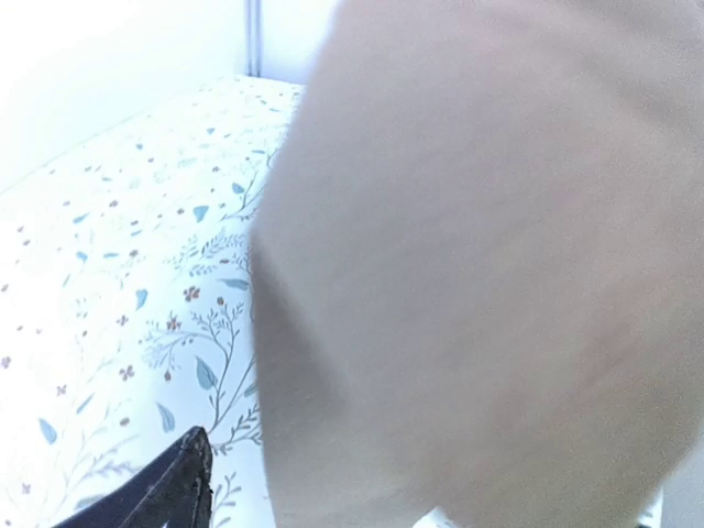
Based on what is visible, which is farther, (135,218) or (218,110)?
(218,110)

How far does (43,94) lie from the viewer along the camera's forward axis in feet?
1.358

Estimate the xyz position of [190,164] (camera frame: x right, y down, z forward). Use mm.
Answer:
(-216, -129, 473)

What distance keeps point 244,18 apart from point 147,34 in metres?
0.279

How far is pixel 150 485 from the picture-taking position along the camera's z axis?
0.061 m

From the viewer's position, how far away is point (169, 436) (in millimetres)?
220

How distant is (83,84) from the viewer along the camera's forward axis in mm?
474

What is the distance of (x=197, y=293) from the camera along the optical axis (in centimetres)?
31.5

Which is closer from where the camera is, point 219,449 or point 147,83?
point 219,449

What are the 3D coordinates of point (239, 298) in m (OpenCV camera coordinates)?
(-0.095, 0.035, 0.316)

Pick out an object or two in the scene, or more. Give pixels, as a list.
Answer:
- paper box [484, 276]

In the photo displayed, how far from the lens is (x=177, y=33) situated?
602mm

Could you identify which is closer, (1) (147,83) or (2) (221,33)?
(1) (147,83)

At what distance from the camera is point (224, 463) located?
0.212 m

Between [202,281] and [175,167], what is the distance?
8.90 inches

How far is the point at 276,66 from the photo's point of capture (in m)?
0.819

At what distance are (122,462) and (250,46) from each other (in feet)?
2.913

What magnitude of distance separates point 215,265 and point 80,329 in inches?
5.62
